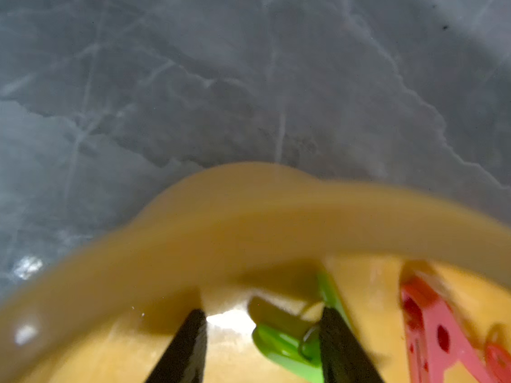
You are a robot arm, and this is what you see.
**Question:** If the red clothespin @ (438,344) stays put and the green clothespin @ (293,351) is nudged so they touch, which way is the green clothespin @ (293,351) nudged, left or right, as the camera sees it?
[A] right
[B] left
**Answer:** A

**Question:** Which way should the gripper drift, right or left, to steer clear of the red clothespin @ (438,344)?
[A] left
[B] right
**Answer:** A

